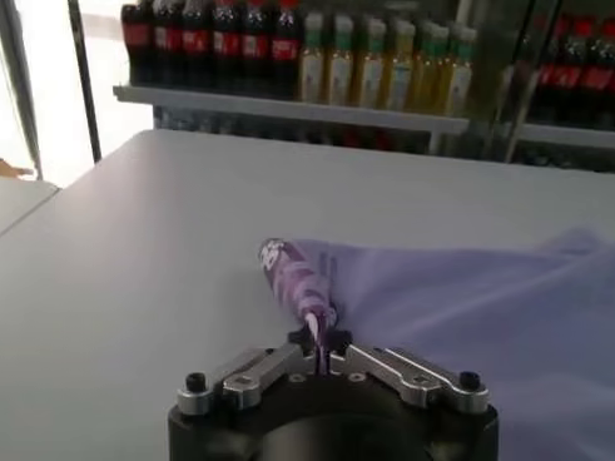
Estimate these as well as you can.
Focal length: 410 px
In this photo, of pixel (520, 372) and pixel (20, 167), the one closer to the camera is pixel (520, 372).
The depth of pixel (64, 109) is 172.3 cm.
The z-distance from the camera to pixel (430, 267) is 27.3 cm.
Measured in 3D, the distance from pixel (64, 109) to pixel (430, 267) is 190.9 cm.
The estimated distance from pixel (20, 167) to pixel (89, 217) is 193.1 cm.
